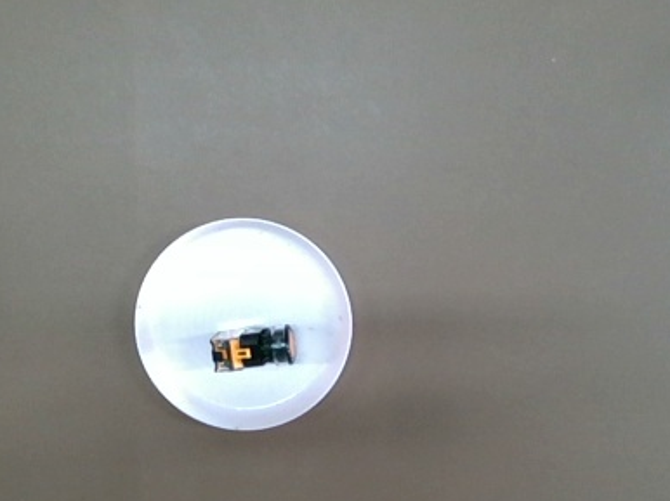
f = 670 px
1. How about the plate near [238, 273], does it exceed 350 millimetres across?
no
